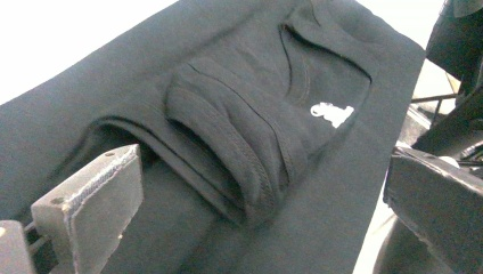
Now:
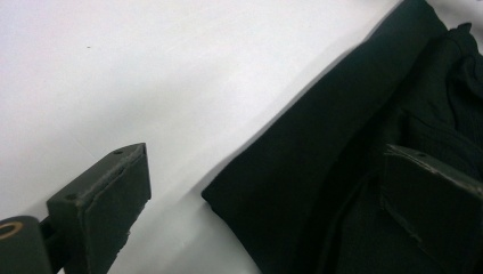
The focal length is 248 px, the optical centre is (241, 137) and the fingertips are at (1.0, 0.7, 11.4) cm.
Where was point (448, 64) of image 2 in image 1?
[283, 9]
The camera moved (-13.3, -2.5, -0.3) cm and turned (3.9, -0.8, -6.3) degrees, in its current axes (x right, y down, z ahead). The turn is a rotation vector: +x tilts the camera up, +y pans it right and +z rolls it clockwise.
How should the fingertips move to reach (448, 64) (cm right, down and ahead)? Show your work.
Match in image 1: (283, 9)
Lens distortion: small
With the camera's turn undone = (283, 9) rotated by (-3.9, 0.8, 6.3) degrees = (298, 35)
Parallax in x = 298 - 448 = -150 px
Pixels from centre = 298 - 241 = 57 px
Depth = (focal length × move right - pixels from centre × move ahead) / parallax = (248 × (-13.3) - 57 × (-0.3)) / (-150) = (-3298.4 - (-17.1)) / (-150) = -3281.3 / (-150) = 21.9 cm
Right of the camera ≈ 18.5 cm
Down from the camera ≈ -6.5 cm
Offset = (right, down, depth) - fingertips = (18.5, -6.5, 21.9) - (1.0, 0.7, 11.4) = (17.5, -7.2, 10.5) cm
Between the fingers? no
